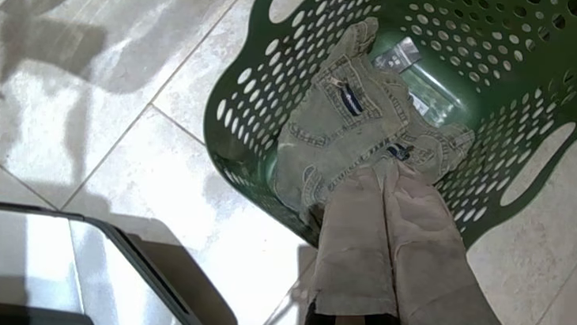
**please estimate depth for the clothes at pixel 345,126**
I'd say 71.8 cm.

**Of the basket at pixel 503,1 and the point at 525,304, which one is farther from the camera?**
The point at 525,304 sits farther back.

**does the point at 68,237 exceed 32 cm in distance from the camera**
Yep.

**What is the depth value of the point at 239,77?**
The depth is 50.5 cm.

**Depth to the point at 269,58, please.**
It's roughly 52.9 cm from the lens.

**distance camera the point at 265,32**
48.1 cm, roughly.

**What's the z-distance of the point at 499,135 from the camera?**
I'd say 62.9 cm.

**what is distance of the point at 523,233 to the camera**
The point at 523,233 sits about 74.8 cm away.

